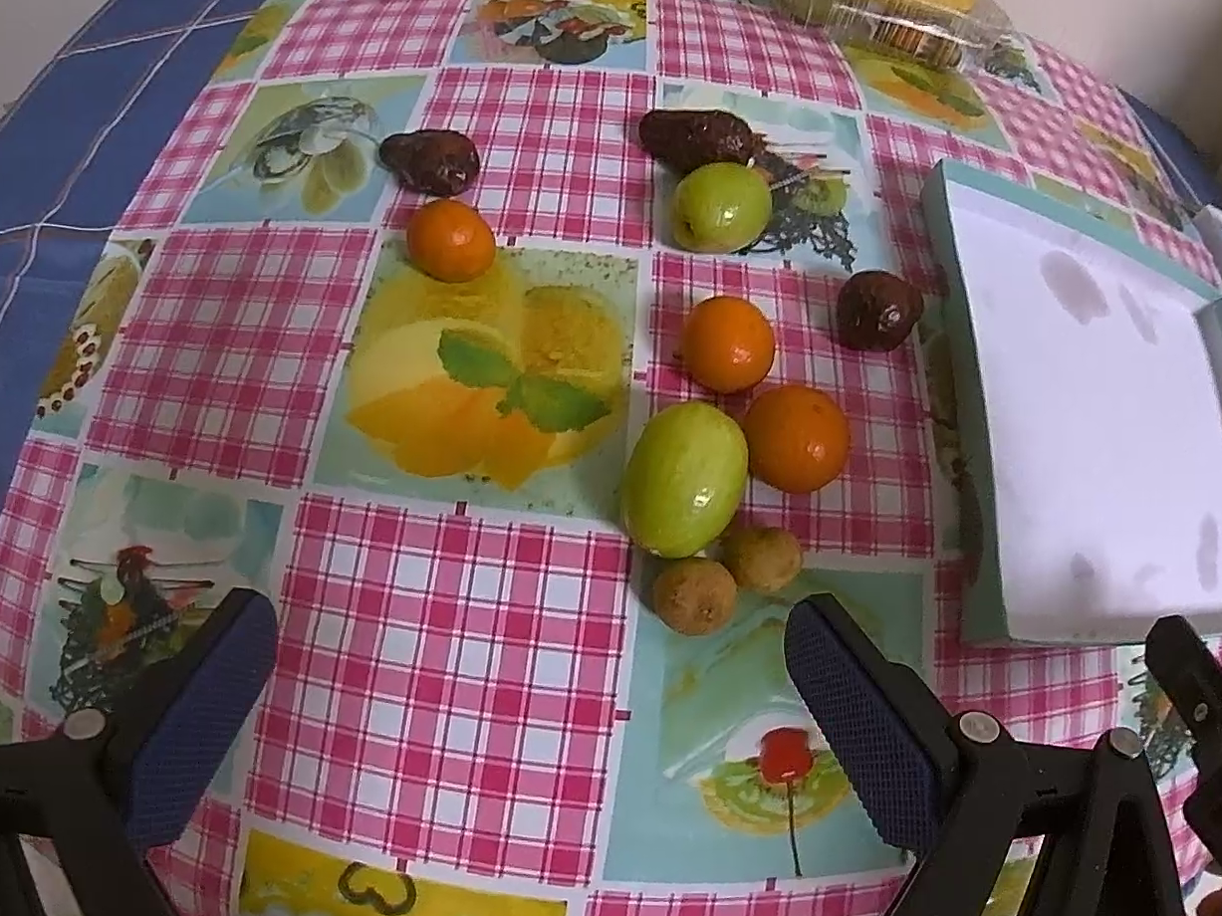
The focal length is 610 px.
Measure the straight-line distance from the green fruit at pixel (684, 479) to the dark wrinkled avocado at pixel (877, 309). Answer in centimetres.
About 11.4cm apart.

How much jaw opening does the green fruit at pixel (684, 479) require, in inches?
That'd be about 1.5in.

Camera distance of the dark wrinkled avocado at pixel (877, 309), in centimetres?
Looks like 21.1cm.

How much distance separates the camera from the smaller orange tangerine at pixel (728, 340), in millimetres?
Depth: 205mm.

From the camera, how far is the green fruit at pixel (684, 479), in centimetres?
The camera is 17.8cm from the green fruit at pixel (684, 479).

